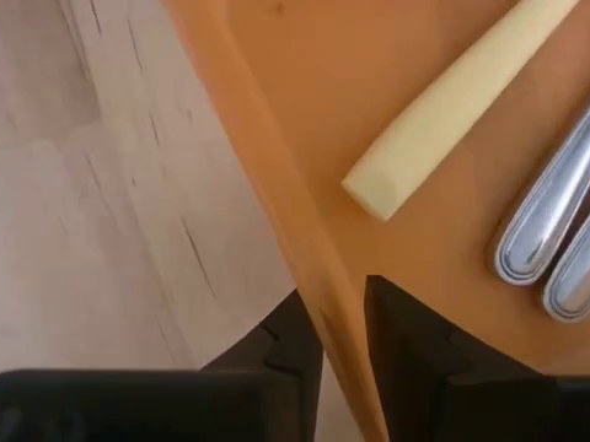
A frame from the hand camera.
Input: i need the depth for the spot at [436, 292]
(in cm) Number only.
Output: 13.0
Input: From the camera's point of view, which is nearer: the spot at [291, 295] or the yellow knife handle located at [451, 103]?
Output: spot at [291, 295]
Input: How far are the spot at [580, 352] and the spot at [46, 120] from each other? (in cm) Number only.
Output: 19.3
